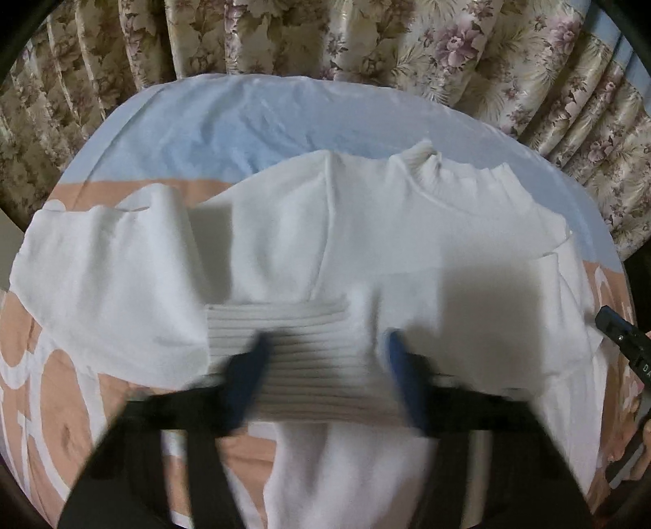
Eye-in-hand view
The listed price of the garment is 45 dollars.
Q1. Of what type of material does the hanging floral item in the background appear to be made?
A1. Fabric

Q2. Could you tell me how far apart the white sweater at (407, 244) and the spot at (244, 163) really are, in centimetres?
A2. Roughly 15.0cm.

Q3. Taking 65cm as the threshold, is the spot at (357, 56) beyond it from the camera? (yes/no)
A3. No.

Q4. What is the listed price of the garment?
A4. 45 dollars

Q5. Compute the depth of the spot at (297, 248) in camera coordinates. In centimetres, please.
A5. Roughly 15.8cm.

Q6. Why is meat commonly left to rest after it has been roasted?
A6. Resting allows the meat to retain more of its juices when it is carved.

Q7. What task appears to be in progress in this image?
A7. Folding a garment

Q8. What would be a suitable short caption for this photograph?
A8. Robotic gripper above a white sweater

